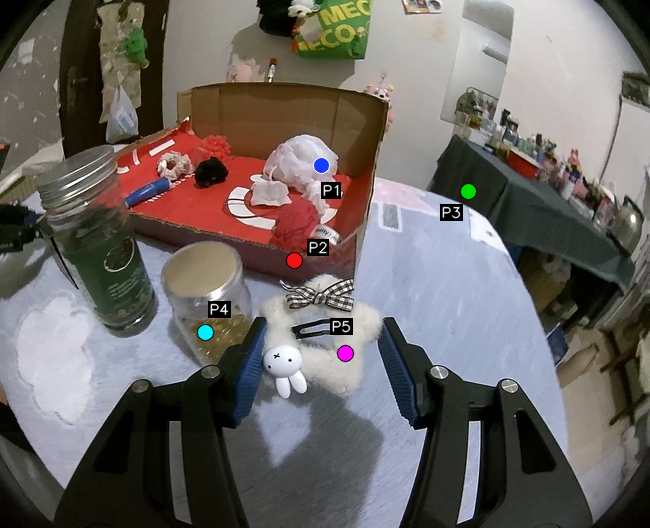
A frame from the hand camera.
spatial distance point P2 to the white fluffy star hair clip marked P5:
8.9 centimeters.
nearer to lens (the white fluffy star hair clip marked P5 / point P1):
The white fluffy star hair clip marked P5.
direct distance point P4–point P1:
25.7 centimeters.
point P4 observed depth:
10.7 centimeters.
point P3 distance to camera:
82.4 centimeters.
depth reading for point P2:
17.5 centimeters.
